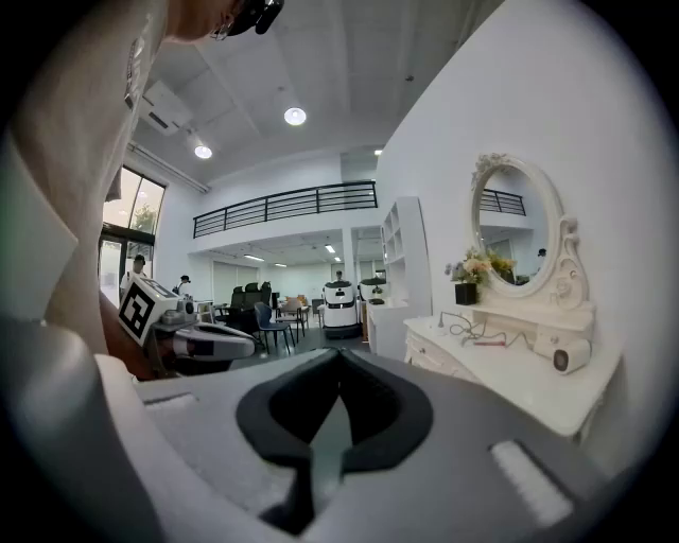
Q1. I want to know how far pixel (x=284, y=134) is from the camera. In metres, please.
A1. 3.744 m.

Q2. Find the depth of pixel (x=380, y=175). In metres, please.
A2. 3.296 m.

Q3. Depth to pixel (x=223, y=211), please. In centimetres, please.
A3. 459.9 cm.

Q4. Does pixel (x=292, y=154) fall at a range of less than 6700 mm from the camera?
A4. Yes.

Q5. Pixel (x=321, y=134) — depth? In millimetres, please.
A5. 3830 mm.

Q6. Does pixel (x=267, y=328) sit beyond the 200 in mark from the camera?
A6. No.

